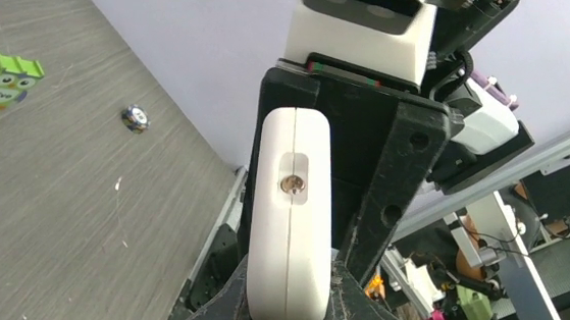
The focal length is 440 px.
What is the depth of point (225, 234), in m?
0.722
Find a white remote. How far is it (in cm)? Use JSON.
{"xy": [290, 216], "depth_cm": 9.2}
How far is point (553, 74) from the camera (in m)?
0.781
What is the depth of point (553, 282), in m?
4.658
